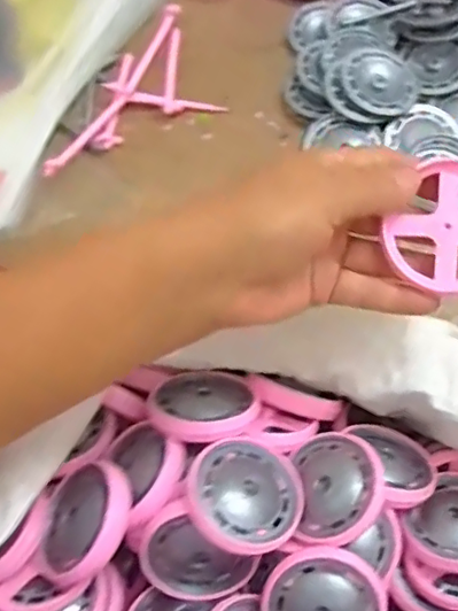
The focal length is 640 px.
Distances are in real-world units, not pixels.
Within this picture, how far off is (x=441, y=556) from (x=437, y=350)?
0.119 meters

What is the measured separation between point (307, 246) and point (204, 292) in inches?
1.87

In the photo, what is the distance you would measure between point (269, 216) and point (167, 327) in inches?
2.41

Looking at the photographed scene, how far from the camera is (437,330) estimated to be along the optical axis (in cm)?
36.9

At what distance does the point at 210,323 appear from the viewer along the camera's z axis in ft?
0.876

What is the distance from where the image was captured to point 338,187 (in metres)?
0.268

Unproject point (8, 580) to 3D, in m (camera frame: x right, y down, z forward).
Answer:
(-0.118, 0.150, 0.353)

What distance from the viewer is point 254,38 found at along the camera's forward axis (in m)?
0.534

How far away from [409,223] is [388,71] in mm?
211

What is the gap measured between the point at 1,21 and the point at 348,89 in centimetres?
29.9

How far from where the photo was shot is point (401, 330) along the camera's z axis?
371 millimetres

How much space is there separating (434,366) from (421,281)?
79 millimetres

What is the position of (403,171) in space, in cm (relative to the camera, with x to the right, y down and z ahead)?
(8.2, -6.1, 29.3)

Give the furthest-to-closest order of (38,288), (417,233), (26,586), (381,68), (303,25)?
(303,25)
(381,68)
(26,586)
(417,233)
(38,288)

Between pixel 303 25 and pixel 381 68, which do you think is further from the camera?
pixel 303 25

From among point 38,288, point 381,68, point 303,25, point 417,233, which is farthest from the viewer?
point 303,25

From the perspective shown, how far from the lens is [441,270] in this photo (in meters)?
0.299

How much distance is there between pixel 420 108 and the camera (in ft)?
1.556

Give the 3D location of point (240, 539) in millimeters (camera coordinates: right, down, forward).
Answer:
(7, 120, 319)

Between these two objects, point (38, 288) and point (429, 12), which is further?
point (429, 12)

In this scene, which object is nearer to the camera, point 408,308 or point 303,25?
point 408,308

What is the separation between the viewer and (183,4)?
1.778 feet

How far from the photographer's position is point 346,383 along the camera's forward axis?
0.380m
